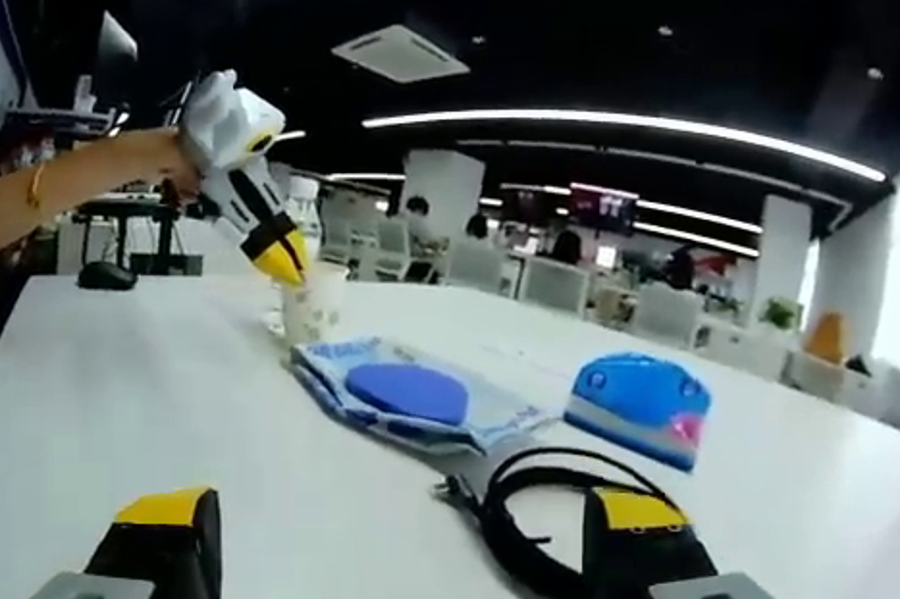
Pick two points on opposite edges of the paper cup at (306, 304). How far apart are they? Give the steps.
Real span: about 5.9 cm
Edges: (282, 304), (340, 304)
Span in pixels = 340 - 282 = 58 px
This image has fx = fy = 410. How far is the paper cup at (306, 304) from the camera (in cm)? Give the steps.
Distance from the camera = focal length * real span / span in pixels = 410 * 5.9 / 58 = 41.7 cm
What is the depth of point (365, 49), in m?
3.145
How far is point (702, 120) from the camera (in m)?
2.815
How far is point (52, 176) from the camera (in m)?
0.258
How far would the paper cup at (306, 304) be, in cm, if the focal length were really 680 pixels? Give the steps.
Distance from the camera = focal length * real span / span in pixels = 680 * 5.9 / 58 = 69.2 cm
